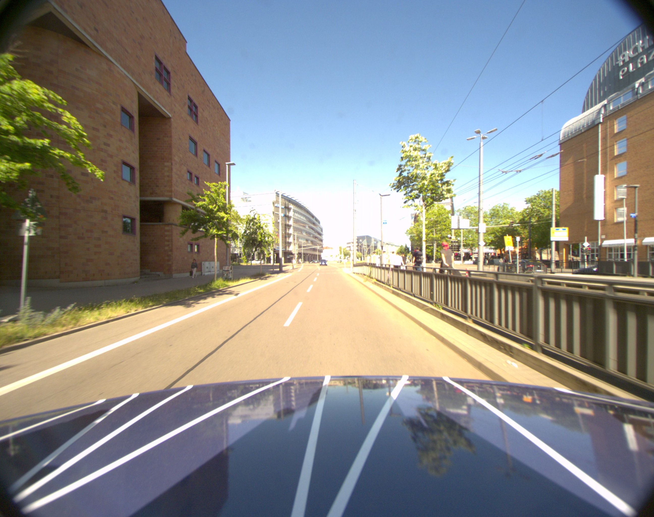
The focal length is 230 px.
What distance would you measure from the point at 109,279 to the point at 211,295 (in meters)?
6.79

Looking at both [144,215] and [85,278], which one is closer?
[85,278]

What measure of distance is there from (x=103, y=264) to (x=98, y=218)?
2555mm

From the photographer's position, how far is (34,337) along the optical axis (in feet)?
16.3

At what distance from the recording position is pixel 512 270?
1973 cm

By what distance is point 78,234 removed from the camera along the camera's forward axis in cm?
1207

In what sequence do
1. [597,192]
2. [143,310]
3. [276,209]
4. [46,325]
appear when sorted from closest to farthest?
[46,325]
[143,310]
[597,192]
[276,209]

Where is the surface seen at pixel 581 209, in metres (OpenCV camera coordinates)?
(35.83, -7.29, 32.55)

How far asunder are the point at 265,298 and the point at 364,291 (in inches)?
190

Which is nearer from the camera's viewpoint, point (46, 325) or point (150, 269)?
point (46, 325)

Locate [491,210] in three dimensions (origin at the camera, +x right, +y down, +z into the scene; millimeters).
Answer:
(55134, -16874, 77417)

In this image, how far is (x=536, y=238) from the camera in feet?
157

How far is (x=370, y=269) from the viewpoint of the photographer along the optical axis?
14.0 meters

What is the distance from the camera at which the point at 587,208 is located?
31.8 m

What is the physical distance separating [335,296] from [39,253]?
14678 millimetres

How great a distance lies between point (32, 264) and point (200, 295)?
8.14 metres

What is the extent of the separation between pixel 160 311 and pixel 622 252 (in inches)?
1827

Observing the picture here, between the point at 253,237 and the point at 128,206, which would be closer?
the point at 128,206

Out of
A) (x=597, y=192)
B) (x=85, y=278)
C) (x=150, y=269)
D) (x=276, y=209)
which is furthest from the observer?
(x=276, y=209)

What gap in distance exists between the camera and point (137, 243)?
50.4ft

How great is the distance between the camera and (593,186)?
29821 millimetres

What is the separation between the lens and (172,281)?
17.4 meters

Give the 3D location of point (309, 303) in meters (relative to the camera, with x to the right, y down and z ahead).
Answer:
(-0.71, 1.63, 8.94)
